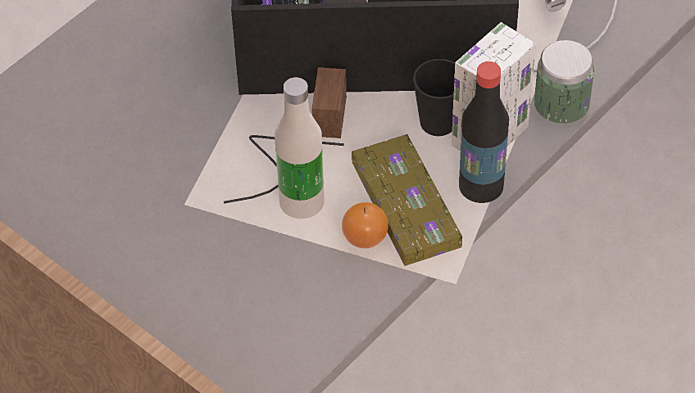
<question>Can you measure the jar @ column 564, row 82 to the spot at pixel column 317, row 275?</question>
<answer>0.42 metres</answer>
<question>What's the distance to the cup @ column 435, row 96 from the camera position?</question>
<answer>2.57 metres</answer>
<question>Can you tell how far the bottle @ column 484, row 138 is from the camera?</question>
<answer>2.39 metres</answer>
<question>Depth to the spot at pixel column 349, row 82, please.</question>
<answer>2.60 metres</answer>
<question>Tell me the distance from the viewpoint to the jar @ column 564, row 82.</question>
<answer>2.51 metres</answer>
